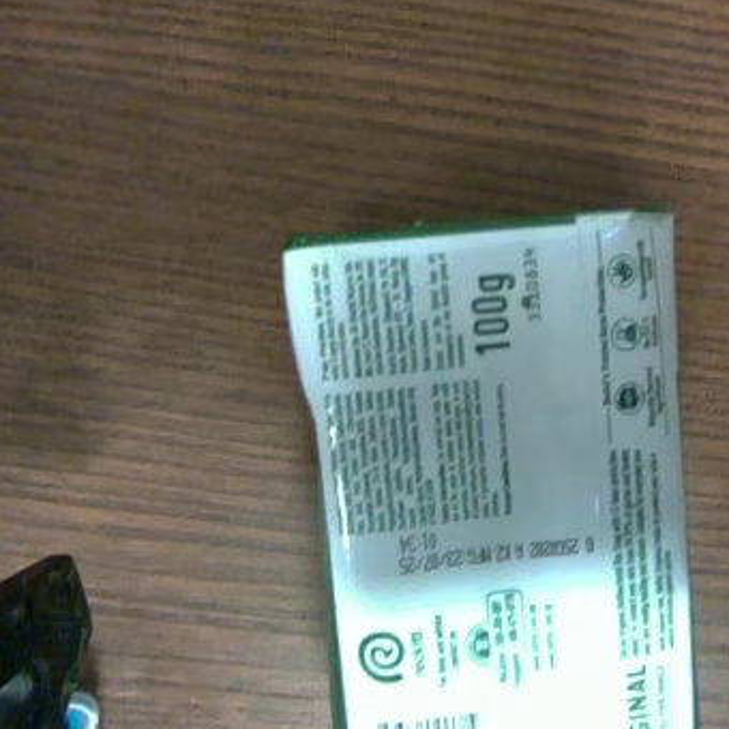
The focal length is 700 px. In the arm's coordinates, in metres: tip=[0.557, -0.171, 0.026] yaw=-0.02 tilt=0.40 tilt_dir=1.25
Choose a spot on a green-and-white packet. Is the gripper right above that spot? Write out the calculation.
Green-and-white packet: pixel (483, 335)
Where the gripper would land: (418, 586)
Error right in the picture ≈ 0.008 m
Error up in the picture ≈ 0.036 m
Picture right, in the arm's axes = (cos(yaw), sin(yaw)) = (cos(-0.02), sin(-0.02)) = (1.000, -0.020)
Picture up, in the arm's axes = (-sin(yaw), cos(yaw)) = (0.020, 1.000)
Move = error right × picture right + error up × picture up = 0.008 × (1.000, -0.020) + 0.036 × (0.020, 1.000) = (0.009, 0.036) m
New position = tip + move = (0.557, -0.171) + (0.009, 0.036) = (0.566, -0.135) m
Length of the move = √(0.009² + 0.036²) = 0.037 m
Lined up (within 0.02 m)? 0.037 ≥ 0.02, so no
